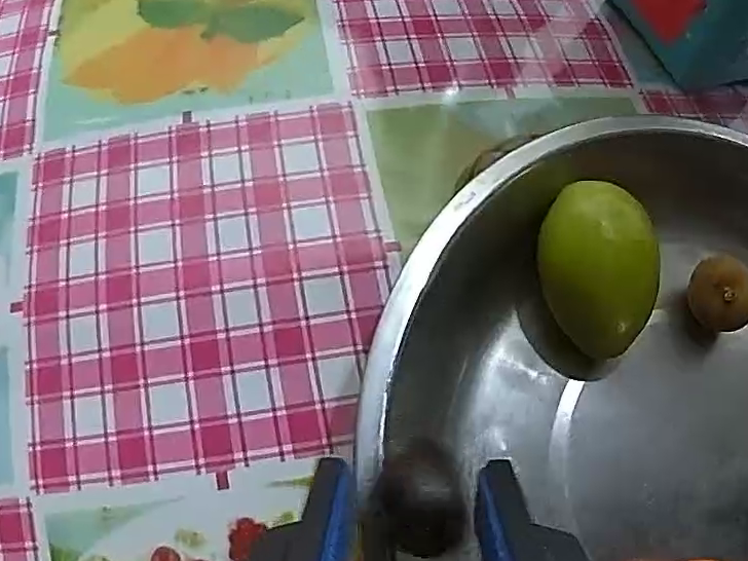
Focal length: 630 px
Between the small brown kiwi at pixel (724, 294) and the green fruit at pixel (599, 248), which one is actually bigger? the green fruit
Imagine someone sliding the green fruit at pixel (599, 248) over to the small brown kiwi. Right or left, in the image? right
